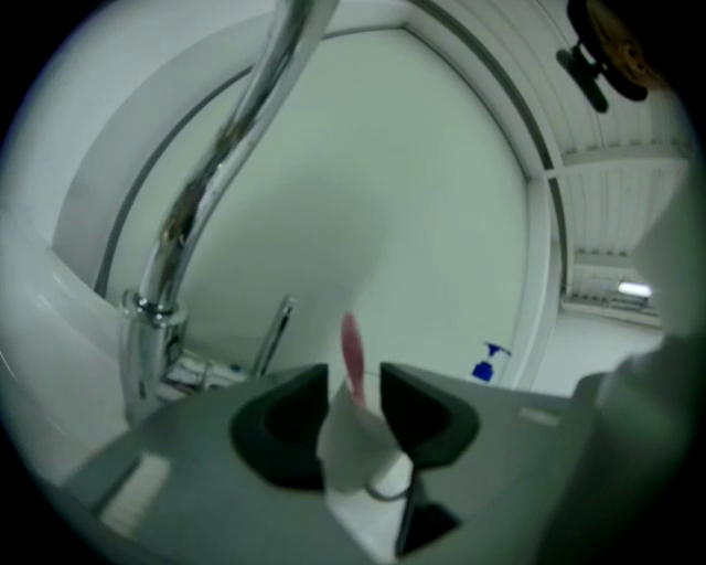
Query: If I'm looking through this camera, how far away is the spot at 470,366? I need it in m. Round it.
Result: About 0.19 meters.
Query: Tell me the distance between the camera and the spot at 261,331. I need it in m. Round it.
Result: About 0.11 meters.
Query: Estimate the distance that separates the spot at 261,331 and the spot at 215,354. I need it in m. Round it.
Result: About 0.04 meters.
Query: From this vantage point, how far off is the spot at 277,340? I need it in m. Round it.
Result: About 0.10 meters.
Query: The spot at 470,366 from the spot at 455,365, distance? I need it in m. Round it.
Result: About 0.04 meters.
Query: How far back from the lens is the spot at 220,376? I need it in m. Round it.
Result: About 0.08 meters.
